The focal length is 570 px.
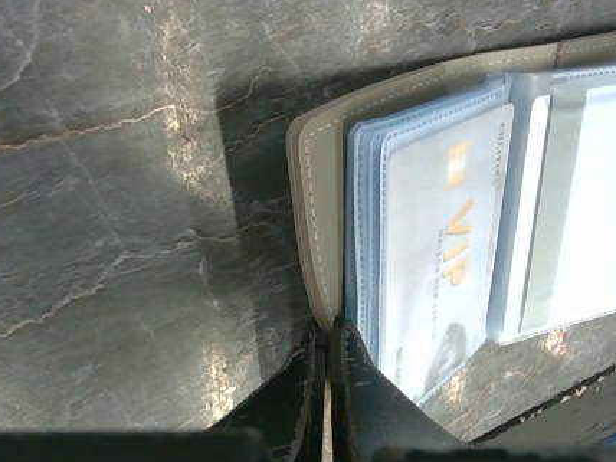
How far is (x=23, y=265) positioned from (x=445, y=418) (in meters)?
0.170

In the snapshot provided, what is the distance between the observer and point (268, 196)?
14.3cm

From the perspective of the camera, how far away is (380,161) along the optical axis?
0.124m

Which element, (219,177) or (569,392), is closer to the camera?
(219,177)

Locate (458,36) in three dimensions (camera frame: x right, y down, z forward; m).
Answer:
(0.041, -0.053, 0.153)

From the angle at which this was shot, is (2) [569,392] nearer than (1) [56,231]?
No

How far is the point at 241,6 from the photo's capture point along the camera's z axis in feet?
0.401

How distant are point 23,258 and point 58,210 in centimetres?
1.2

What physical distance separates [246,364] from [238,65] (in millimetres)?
82

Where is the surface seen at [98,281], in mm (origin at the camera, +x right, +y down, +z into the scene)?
(-47, 11, 129)

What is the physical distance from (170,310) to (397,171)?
0.214ft

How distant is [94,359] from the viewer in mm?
136

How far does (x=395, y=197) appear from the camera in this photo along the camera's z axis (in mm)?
131

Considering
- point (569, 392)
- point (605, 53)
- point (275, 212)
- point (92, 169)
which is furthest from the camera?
point (569, 392)

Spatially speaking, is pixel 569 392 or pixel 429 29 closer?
pixel 429 29

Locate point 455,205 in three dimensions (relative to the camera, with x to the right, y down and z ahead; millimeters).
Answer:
(40, -7, 150)

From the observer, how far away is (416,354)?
16.1 cm

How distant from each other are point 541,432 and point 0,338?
0.249 m

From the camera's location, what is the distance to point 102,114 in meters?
0.117

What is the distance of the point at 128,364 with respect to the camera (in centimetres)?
14.1

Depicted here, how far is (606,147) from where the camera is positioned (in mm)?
171

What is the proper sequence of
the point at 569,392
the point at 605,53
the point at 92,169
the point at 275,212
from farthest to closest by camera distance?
the point at 569,392, the point at 605,53, the point at 275,212, the point at 92,169
